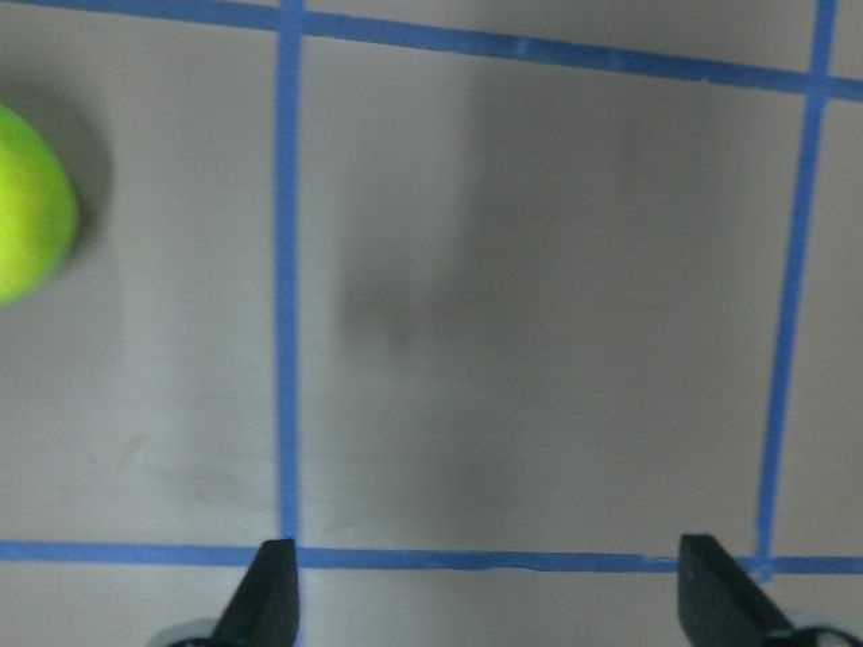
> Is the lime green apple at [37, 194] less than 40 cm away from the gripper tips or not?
Yes.
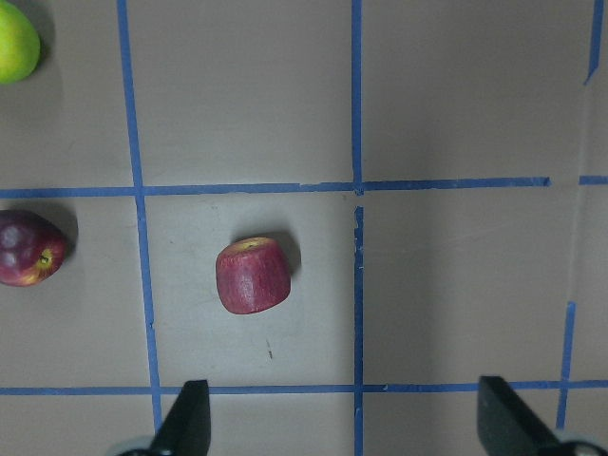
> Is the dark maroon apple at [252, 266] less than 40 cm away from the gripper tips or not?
Yes.
